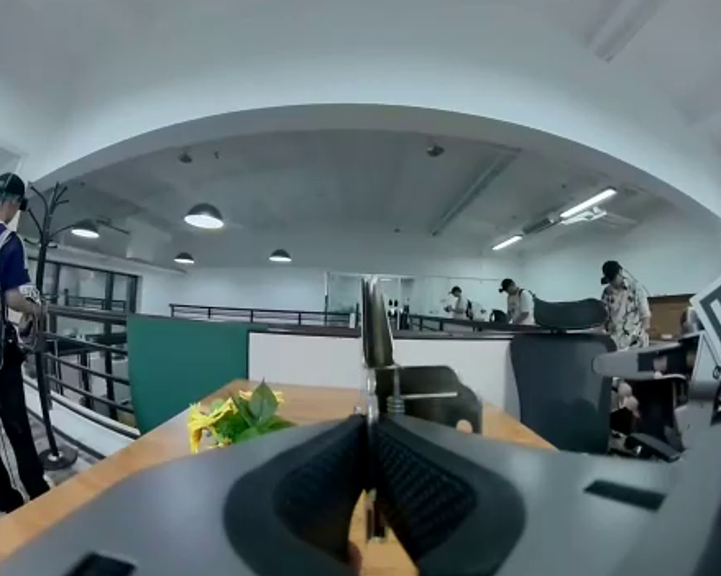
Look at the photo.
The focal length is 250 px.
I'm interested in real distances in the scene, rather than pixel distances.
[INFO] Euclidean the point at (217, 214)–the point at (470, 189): 393.3cm
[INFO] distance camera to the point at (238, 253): 487.8cm
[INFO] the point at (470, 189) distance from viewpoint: 390.0cm
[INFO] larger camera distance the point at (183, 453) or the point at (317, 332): the point at (317, 332)
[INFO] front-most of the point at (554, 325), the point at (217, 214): the point at (554, 325)
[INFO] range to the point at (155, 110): 114.3cm
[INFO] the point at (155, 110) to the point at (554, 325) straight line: 256.0cm
